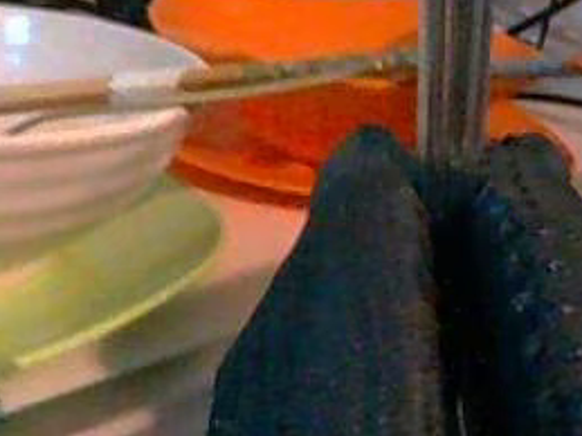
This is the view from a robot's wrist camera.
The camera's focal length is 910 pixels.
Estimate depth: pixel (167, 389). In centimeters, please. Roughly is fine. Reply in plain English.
Pixel (167, 389) sits about 25 centimeters away.

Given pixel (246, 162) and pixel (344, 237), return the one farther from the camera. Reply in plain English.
Pixel (246, 162) sits farther back.

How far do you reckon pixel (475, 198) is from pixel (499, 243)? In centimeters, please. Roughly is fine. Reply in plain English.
Roughly 1 centimeter in a straight line.

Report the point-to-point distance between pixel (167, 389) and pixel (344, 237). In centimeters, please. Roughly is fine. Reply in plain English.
It comes to 18 centimeters.

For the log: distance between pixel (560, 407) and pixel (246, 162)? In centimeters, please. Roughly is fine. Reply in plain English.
Somewhere around 33 centimeters.

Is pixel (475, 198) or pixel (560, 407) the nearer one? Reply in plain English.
I'd say pixel (560, 407).

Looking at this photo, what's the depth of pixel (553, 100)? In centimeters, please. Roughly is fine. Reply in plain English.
Around 53 centimeters.

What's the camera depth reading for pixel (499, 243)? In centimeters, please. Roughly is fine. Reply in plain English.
Somewhere near 8 centimeters.

